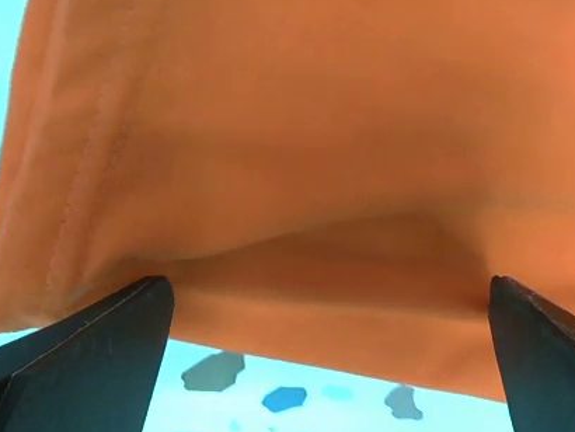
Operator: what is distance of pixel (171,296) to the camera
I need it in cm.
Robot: 15.1 cm.
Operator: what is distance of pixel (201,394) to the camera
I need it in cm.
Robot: 18.6 cm.
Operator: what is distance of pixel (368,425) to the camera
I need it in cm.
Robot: 19.2 cm.
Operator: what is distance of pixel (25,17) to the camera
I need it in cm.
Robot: 12.1 cm.
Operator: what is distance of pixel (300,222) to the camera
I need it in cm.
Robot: 14.5 cm.
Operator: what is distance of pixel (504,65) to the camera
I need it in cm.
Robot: 12.5 cm.
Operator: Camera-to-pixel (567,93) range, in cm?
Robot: 12.8 cm, roughly.
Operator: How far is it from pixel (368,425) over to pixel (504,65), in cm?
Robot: Best guess: 13.1 cm.
